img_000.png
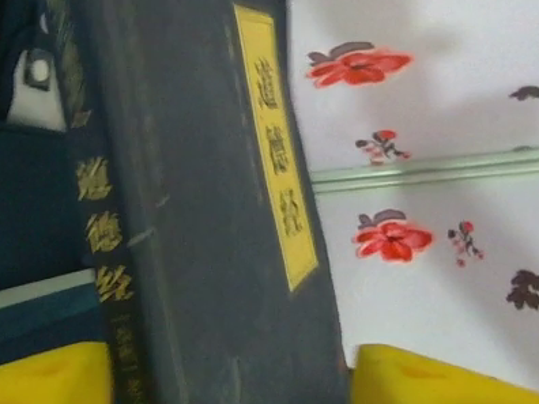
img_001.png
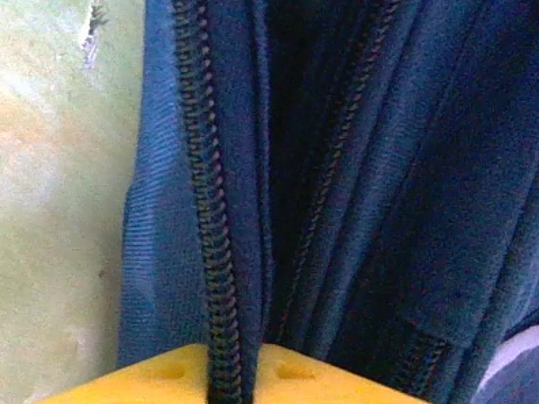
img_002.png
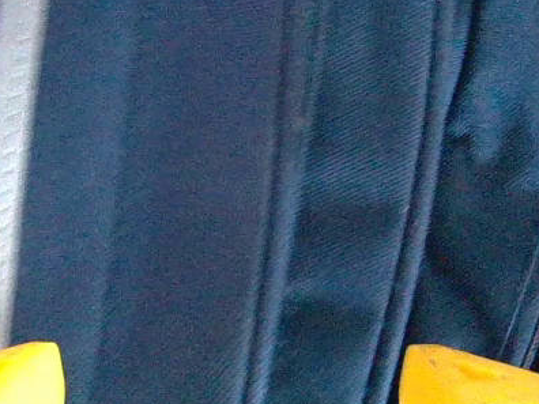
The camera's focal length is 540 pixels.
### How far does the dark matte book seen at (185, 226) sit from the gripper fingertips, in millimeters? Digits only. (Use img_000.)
25

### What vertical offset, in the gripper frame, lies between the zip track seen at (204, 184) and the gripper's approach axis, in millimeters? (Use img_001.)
up 36

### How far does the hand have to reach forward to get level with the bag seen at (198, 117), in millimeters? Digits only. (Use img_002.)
34

